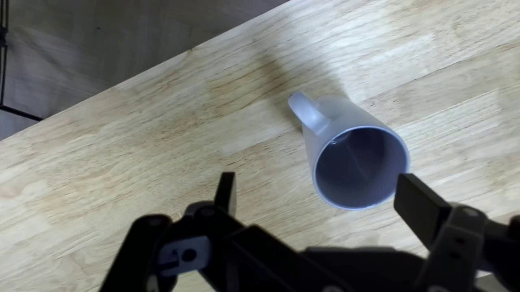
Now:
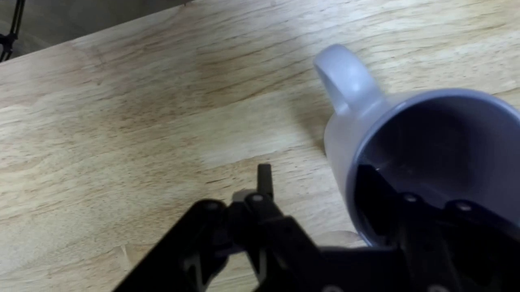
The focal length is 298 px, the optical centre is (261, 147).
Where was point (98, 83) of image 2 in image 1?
[140, 112]
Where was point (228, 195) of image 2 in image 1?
[243, 170]
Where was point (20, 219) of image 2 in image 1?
[106, 205]
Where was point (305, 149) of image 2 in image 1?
[290, 133]
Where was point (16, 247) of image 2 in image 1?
[108, 223]
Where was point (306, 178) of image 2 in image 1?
[294, 152]
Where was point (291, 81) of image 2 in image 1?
[274, 91]
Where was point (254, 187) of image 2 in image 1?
[260, 163]
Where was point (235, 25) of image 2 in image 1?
[229, 59]
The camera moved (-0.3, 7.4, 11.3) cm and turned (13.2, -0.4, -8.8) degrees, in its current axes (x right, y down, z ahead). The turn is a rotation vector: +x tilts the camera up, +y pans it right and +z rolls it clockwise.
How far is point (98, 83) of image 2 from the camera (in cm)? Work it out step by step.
In image 1: (140, 112)
Lens distortion: small
With the camera's turn undone = (140, 112) rotated by (-13.2, 0.4, 8.8) degrees = (145, 163)
Parallax in y = 163 - 83 = 80 px
Pixels from centre = 163 - 147 = 16 px
Depth = (focal length * move down - pixels from centre * move ahead) / parallax = (298 * 7.4 - 16 * 11.3) / 80 = (2205.2 - 180.8) / 80 = 2024.4 / 80 = 25.3 cm
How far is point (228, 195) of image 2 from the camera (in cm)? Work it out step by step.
In image 1: (243, 170)
Lens distortion: small
With the camera's turn undone = (243, 170) rotated by (-13.2, 0.4, 8.8) degrees = (235, 238)
Parallax in y = 238 - 195 = 43 px
Pixels from centre = 238 - 147 = 91 px
Depth = (focal length * move down - pixels from centre * move ahead) / parallax = (298 * 7.4 - 91 * 11.3) / 43 = (2205.2 - 1028.3) / 43 = 1176.9 / 43 = 27.4 cm
